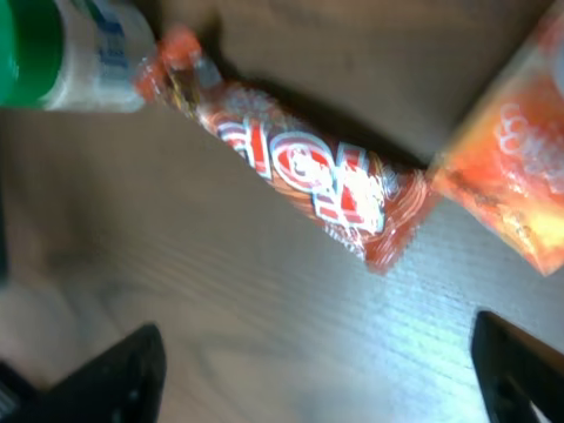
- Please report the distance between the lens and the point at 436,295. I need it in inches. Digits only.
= 7.0
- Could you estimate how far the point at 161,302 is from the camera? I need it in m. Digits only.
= 0.299
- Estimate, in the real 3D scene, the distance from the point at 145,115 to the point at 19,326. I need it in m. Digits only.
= 0.348
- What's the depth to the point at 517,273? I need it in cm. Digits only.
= 15.5
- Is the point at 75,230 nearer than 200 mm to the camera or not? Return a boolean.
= false
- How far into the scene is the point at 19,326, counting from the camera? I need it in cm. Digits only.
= 45.9
